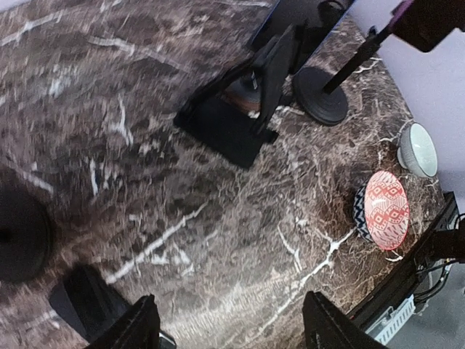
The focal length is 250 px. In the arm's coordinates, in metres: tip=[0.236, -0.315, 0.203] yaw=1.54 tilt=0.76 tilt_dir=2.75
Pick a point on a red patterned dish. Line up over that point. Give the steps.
Red patterned dish: at (386, 203)
Going straight down, the gripper lands at: (177, 269)
Gap right in the picture: about 0.329 m
Gap up in the picture: about 0.078 m
Picture right, in the arm's axes = (cos(yaw), sin(yaw)) = (cos(1.54), sin(1.54)) = (0.031, 1.000)
Picture up, in the arm's axes = (-sin(yaw), cos(yaw)) = (-1.000, 0.031)
Move = gap right * picture right + gap up * picture up = 0.329 * (0.031, 1.000) + 0.078 * (-1.000, 0.031) = (-0.068, 0.331) m
New position = tip + move = (0.236, -0.315) + (-0.068, 0.331) = (0.168, 0.016) m
Length of the move = sqrt((-0.068)^2 + 0.331^2) = 0.338 m
Lined up already (within 0.02 m)? 0.338 >= 0.02, so no
